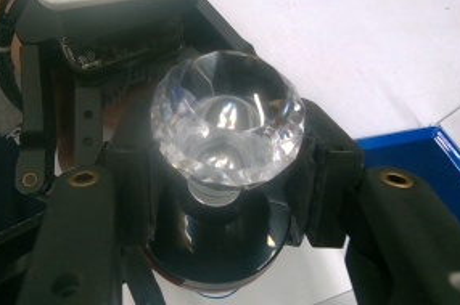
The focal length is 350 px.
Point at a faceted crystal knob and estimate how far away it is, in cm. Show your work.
Location: (227, 111)
Edges: (165, 156), (290, 84)
Span in the image = sqrt((290 - 165)^2 + (156 - 84)^2) = 144 px
Real span ≈ 3.3 cm
Depth = focal length * real span / span in the image = 350 * 3.3 / 144 = 8.0 cm
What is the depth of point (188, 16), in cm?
15.3
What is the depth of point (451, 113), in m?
0.285
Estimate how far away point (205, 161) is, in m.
0.072
